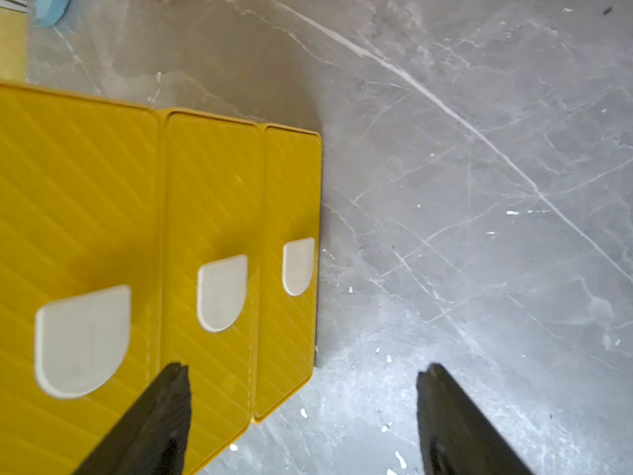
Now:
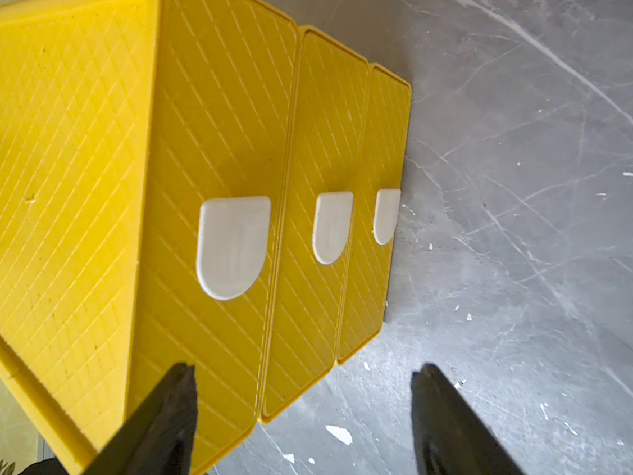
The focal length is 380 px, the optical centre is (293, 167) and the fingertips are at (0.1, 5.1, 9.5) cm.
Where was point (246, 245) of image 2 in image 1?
[101, 337]
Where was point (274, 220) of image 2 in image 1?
[145, 302]
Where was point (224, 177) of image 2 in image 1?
[75, 273]
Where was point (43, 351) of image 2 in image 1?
out of view
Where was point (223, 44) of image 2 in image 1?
[59, 150]
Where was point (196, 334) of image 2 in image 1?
[54, 432]
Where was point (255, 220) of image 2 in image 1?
[110, 311]
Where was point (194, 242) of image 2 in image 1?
[34, 348]
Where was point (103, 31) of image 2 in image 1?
out of view
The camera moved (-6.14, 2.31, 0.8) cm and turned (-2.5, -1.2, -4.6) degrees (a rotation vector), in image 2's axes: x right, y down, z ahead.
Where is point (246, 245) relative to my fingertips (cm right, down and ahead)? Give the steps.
Match in image 1: (101, 337)
Lens distortion: small
Corrected for the turn = (101, 337) rotated by (2.5, 1.2, 4.6) degrees = (102, 301)
Parallax in x = 102 − 246 = -144 px
Pixels from centre = 102 − 293 = -191 px
Depth = (focal length × move right − pixels from centre × move ahead) / parallax = (380 × (-6.14) − (-191) × 0.8) / (-144) = (-2333.2 − (-152.8)) / (-144) = -2180.4 / (-144) = 15.1 cm
Right of the camera ≈ -1.9 cm
Down from the camera ≈ 2.9 cm
From the fingertips = (right, down, depth) − fingertips = (-1.9, 2.9, 15.1) − (0.1, 5.1, 9.5) = (-2.0, -2.2, 5.6) cm
Would the fingertips close on that exact spot? no
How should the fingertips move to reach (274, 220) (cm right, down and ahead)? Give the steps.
Match in image 1: (145, 302)
Lens distortion: small
Corrected for the turn = (145, 302) rotated by (2.5, 1.2, 4.6) degrees = (147, 271)
Parallax in x = 147 − 274 = -127 px
Pixels from centre = 147 − 293 = -146 px
Depth = (focal length × move right − pixels from centre × move ahead) / parallax = (380 × (-6.14) − (-146) × 0.8) / (-127) = (-2333.2 − (-116.8)) / (-127) = -2216.4 / (-127) = 17.5 cm
Right of the camera = (x − centre x) × depth / focal length = (274 − 293) × 17.5 / 380 = -0.9 cm
Down from the camera = (y − centre y) × depth / focal length = (220 − 167) × 17.5 / 380 = 2.4 cm
From the fingertips = (right, down, depth) − fingertips = (-0.9, 2.4, 17.5) − (0.1, 5.1, 9.5) = (-1.0, -2.7, 8.0) cm
Would the fingertips close on that exact spot? no
